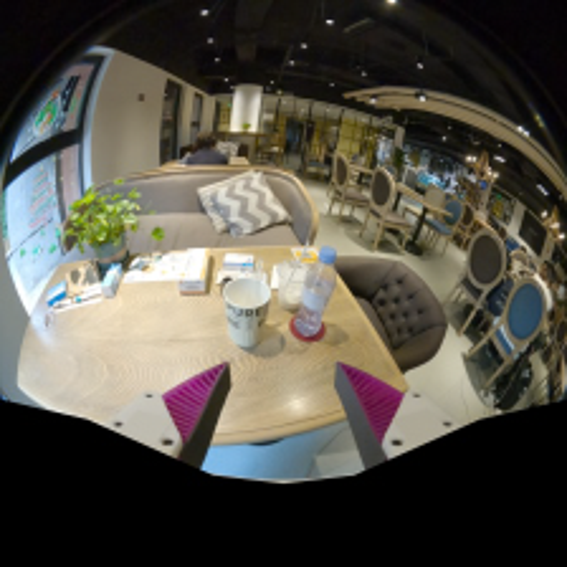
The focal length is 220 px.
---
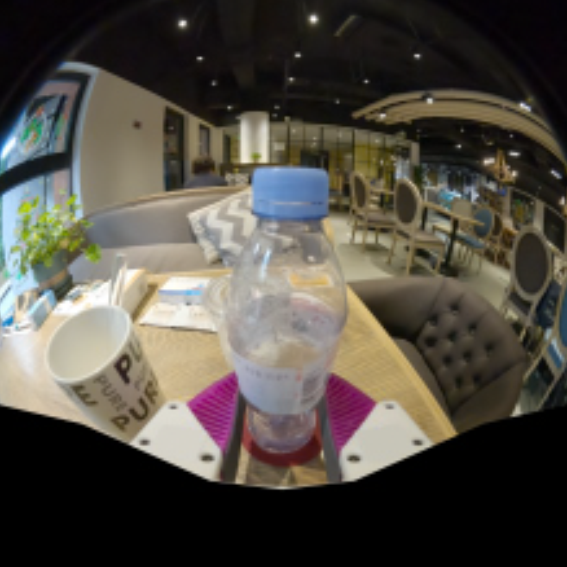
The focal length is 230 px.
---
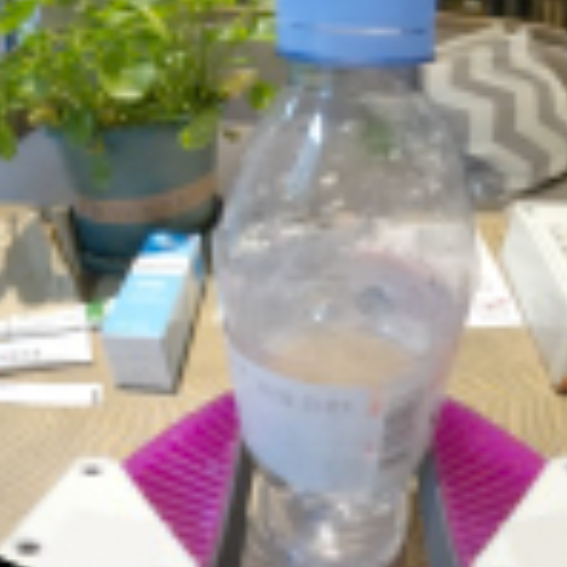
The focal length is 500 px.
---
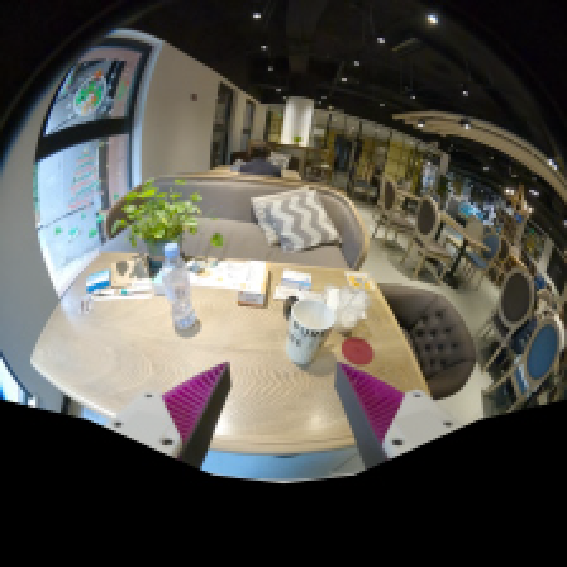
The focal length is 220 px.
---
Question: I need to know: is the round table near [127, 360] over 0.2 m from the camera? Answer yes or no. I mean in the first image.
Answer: yes

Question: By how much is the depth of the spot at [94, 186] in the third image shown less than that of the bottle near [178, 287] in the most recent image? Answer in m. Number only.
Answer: 0.08

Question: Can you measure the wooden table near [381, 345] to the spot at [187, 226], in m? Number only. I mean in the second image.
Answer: 1.32

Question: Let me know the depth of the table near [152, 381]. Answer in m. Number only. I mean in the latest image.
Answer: 0.37

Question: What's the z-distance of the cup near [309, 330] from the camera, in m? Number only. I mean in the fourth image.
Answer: 0.40

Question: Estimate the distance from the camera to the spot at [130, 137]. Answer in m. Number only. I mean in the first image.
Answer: 1.64

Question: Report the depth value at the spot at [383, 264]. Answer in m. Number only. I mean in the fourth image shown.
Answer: 2.60

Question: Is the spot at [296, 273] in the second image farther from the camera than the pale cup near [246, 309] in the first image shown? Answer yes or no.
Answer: no

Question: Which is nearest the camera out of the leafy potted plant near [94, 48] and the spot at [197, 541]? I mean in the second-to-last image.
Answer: spot at [197, 541]

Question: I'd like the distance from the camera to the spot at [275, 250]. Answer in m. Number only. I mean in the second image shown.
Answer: 0.08

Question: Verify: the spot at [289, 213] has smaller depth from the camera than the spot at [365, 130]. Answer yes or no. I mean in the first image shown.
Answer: yes

